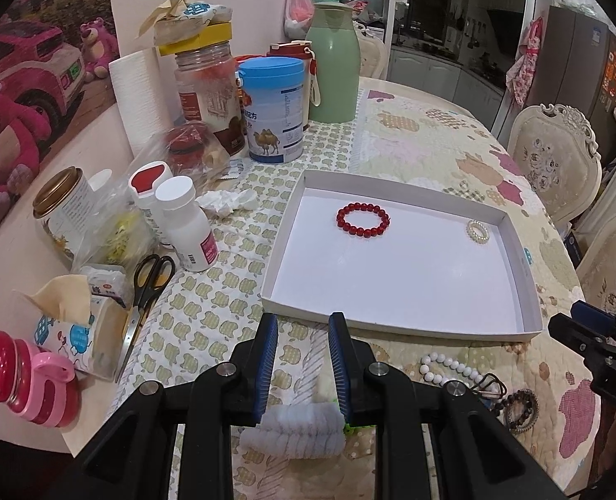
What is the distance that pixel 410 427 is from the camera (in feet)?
0.17

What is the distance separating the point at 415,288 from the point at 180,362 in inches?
10.45

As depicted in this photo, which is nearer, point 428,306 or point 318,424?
point 318,424

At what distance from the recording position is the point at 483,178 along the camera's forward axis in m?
0.43

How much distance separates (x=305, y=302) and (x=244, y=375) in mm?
189

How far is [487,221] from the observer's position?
1.127 ft

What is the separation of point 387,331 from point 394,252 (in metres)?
0.11

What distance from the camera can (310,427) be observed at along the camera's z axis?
16.0 cm

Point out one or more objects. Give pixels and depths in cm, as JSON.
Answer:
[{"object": "blue-lidded tin", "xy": [272, 108], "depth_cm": 34.0}, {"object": "green flask", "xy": [332, 62], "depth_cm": 41.9}, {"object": "fluffy white scrunchie", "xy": [295, 432], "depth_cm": 15.9}]

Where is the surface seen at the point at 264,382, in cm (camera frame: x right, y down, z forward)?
(-1.5, 4.6, 7.9)

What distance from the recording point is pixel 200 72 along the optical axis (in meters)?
0.31

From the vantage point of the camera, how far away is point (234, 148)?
44.1 centimetres

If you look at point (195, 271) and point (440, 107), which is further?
point (440, 107)

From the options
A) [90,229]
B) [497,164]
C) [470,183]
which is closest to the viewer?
[90,229]

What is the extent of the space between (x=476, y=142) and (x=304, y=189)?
0.52 meters

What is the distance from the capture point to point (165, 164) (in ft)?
0.81

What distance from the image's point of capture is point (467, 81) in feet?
6.90

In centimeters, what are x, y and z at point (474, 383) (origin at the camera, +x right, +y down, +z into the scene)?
(17.7, 14.0, 20.3)
